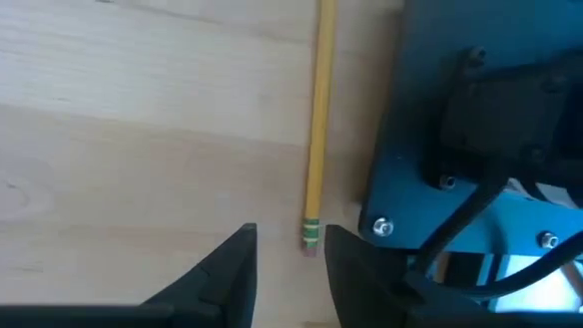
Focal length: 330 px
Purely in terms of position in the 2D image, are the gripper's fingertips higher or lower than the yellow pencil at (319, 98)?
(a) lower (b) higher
a
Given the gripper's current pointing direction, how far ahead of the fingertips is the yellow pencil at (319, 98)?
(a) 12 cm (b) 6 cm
b
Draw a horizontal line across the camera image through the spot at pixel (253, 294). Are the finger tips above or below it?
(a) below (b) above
b
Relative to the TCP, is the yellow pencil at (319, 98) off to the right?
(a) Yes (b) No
a
